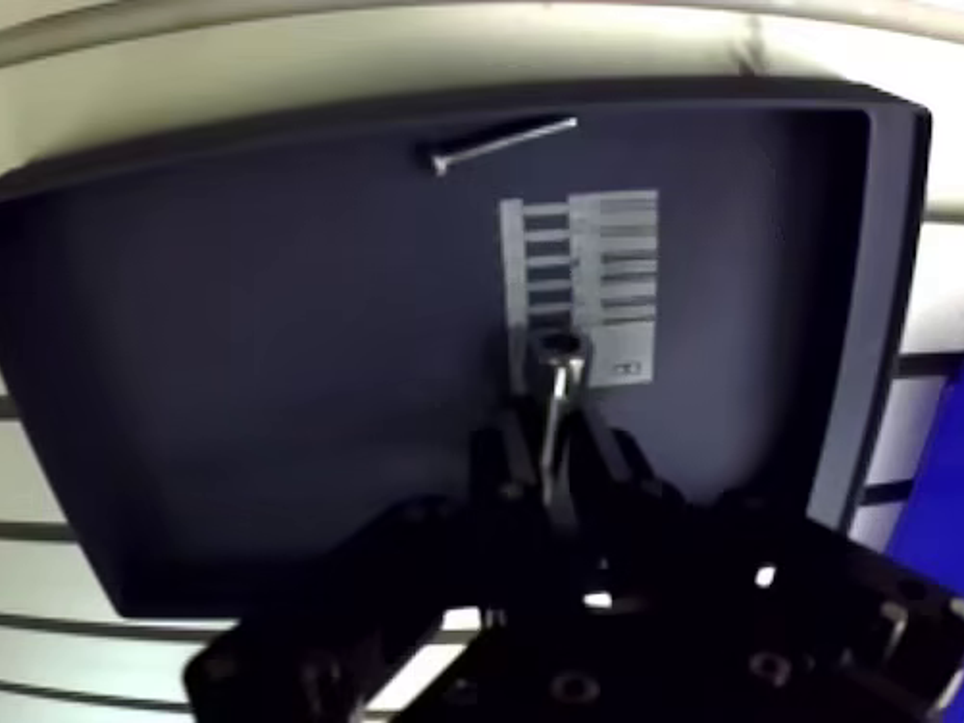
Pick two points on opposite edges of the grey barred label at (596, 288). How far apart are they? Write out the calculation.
Actual size: about 3.5 cm
Edge pixels: (507, 292), (656, 286)
Size in the image = sqrt((656 - 507)^2 + (292 - 286)^2) = 149 px
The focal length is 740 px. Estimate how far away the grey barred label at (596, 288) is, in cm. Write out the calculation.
Distance = focal length * actual size / size in the image = 740 * 3.5 / 149 = 17.4 cm
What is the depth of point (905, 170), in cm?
12.7
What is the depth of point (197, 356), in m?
0.177
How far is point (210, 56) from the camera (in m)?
0.145
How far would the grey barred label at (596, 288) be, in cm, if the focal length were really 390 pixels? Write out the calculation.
Distance = focal length * actual size / size in the image = 390 * 3.5 / 149 = 9.2 cm
